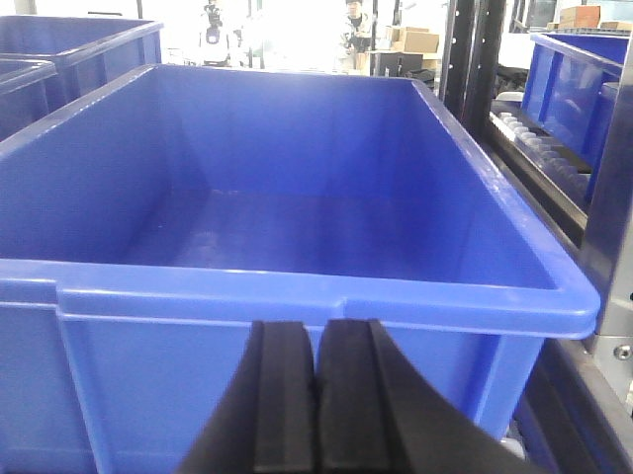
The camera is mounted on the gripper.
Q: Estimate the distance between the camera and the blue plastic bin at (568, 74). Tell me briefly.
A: Estimated at 0.916 meters.
